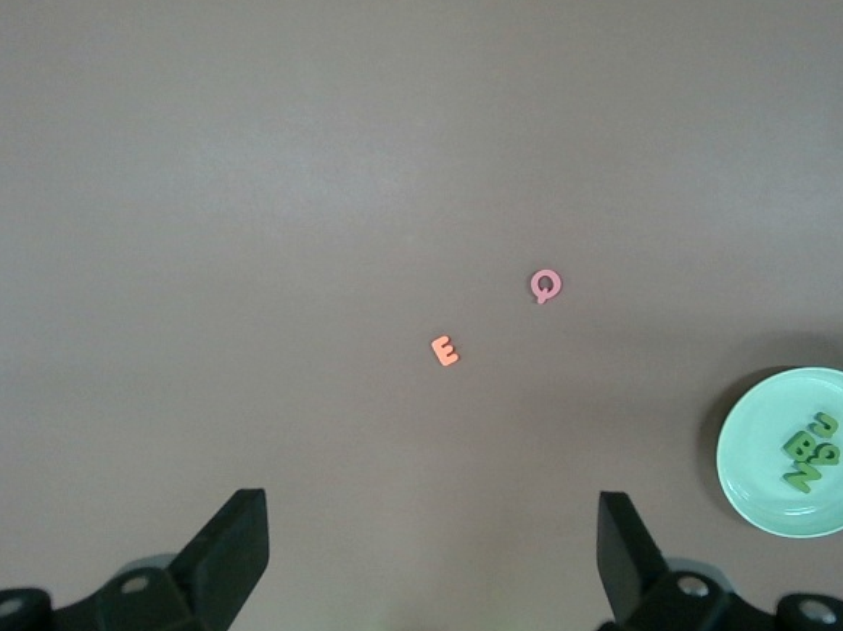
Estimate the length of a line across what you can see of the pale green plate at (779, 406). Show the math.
True size: about 19.7 cm
Edges: (807, 367), (807, 537)
Size in pixels = 537 - 367 = 170 px
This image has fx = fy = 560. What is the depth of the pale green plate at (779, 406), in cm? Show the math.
Depth = focal length * true size / size in pixels = 560 * 19.7 / 170 = 64.9 cm
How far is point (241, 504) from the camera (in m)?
0.138
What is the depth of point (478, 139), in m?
0.618
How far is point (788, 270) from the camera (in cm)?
62.3
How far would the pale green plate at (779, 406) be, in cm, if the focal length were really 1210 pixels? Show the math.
Depth = focal length * true size / size in pixels = 1210 * 19.7 / 170 = 140.2 cm
